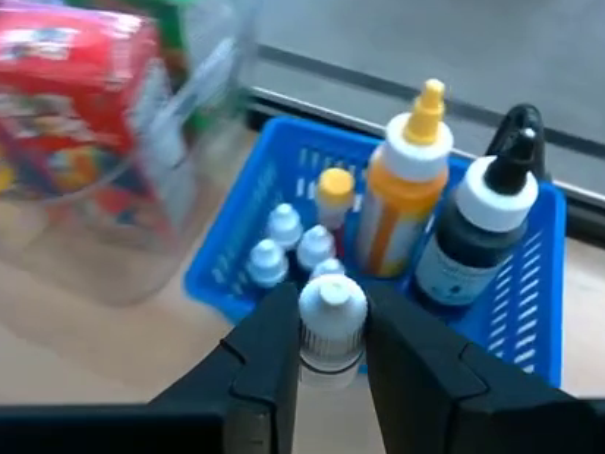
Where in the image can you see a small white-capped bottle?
(330,318)

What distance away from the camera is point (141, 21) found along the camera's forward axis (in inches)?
7.64

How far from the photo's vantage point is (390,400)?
8.6 cm

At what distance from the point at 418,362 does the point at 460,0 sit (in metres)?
2.195

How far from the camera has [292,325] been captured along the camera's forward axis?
85 millimetres

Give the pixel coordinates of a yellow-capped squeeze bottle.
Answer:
[400,191]

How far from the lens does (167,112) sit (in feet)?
0.706

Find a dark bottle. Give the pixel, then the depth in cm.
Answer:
(472, 230), 19.8 cm

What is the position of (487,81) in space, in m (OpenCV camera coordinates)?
(0.638, -0.504, 1.662)

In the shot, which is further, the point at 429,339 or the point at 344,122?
the point at 344,122

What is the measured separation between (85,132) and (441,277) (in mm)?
168

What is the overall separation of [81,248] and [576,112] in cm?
170.9

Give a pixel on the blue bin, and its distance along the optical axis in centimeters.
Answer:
(539, 306), 21.1 centimeters

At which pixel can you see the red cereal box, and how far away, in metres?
[65, 75], 0.176 metres

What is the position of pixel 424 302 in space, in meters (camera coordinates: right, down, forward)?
(0.062, 0.039, 0.246)

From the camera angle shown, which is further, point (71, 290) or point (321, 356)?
point (71, 290)

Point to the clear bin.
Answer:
[197, 129]

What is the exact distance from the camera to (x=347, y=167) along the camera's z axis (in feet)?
0.904

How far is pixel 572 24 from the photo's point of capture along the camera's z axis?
1882mm

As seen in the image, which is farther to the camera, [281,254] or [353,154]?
[353,154]

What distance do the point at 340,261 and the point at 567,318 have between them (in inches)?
5.03

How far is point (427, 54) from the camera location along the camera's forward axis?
1.737 metres

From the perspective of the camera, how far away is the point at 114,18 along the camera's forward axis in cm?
19.2
